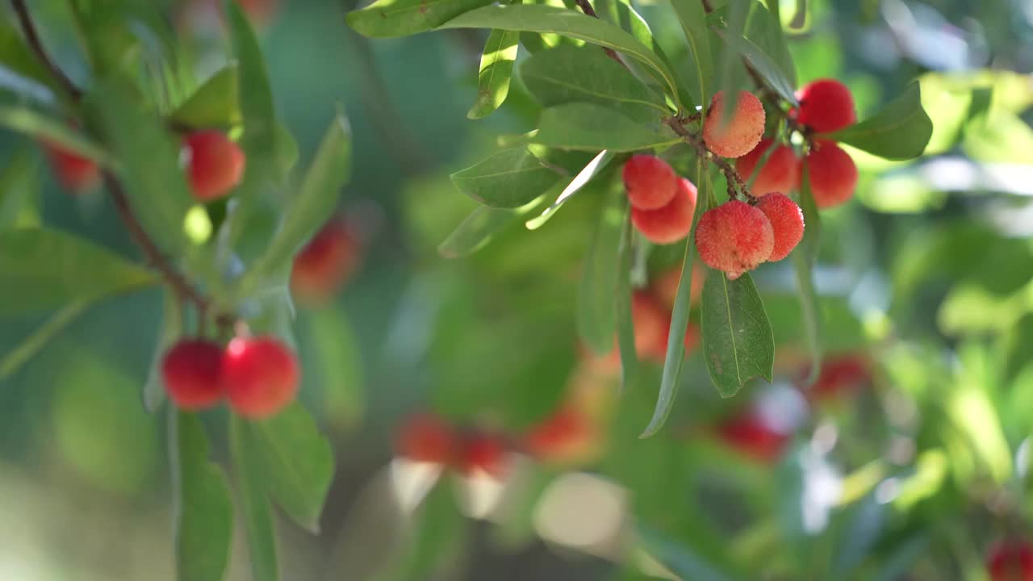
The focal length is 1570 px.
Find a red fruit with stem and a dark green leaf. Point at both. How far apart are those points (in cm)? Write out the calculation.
Red fruit with stem: at (734, 238), depth ≈ 33.9 cm
Dark green leaf: at (596, 129), depth ≈ 34.0 cm
Gap in the image plane ≈ 3.8 cm
Depth gap = 34.0 - 33.9 = 0.1 cm
Total distance = √(gap in the image plane² + depth gap²) = √(3.8² + 0.1²) = 3.8 cm
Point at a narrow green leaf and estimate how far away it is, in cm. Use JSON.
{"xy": [681, 313], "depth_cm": 33.9}
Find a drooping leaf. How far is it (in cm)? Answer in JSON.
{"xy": [736, 333], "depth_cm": 34.7}
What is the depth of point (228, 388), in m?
0.455
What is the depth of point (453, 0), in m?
0.347
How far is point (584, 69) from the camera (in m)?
0.358
